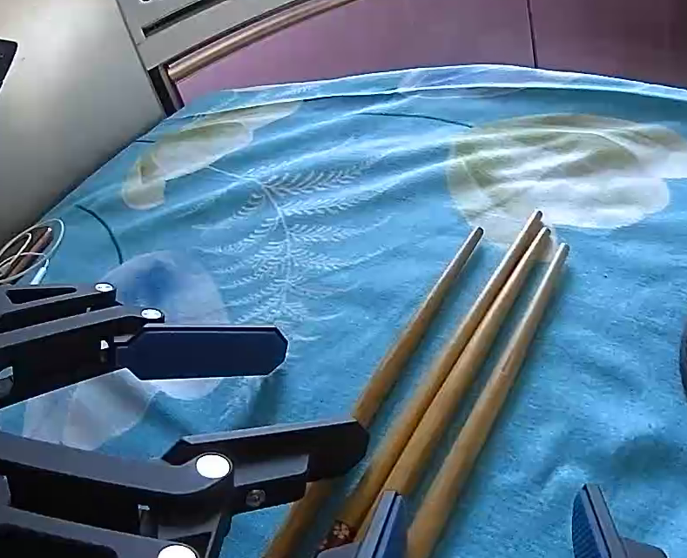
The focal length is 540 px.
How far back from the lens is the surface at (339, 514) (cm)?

About 13.5 centimeters from the camera.

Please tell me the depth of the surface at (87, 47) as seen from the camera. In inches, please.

Maybe 19.6 inches.

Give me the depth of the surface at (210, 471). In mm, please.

The surface at (210, 471) sits about 106 millimeters away.

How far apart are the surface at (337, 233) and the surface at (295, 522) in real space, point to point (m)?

Roughly 0.141 meters.

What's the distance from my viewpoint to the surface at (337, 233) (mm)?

Estimated at 248 millimeters.

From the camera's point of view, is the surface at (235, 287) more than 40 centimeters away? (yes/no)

no

